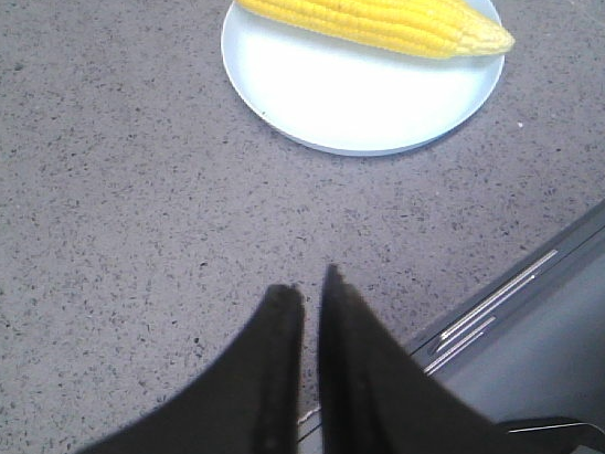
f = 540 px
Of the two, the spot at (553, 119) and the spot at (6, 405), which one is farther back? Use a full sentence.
Seen from the camera, of the spot at (553, 119) and the spot at (6, 405) the further one is the spot at (553, 119).
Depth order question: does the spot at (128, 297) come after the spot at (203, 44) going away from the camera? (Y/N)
N
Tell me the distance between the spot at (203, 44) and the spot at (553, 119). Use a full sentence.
Measured point to point, the spot at (203, 44) and the spot at (553, 119) are 0.238 m apart.
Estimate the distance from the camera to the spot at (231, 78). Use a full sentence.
The range from the camera to the spot at (231, 78) is 0.333 m.
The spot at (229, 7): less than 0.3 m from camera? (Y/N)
N
